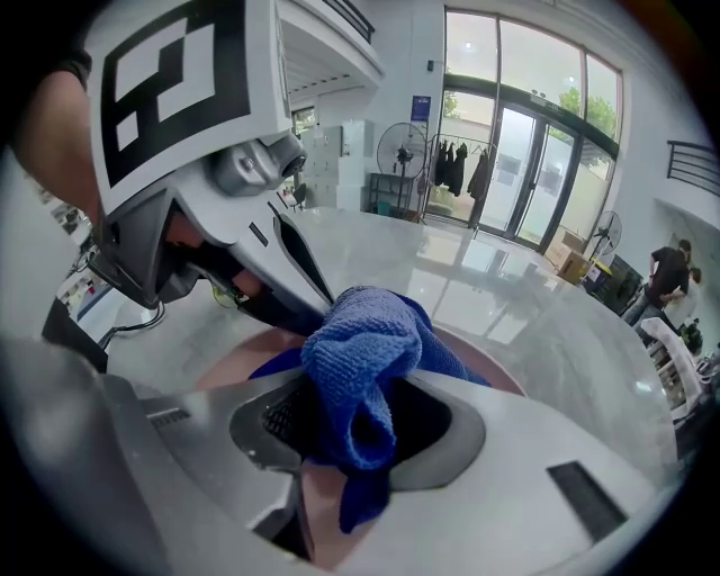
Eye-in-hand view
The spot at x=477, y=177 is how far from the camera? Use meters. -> about 2.204m
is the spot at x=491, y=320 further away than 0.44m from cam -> no
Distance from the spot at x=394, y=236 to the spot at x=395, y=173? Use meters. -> about 2.954m
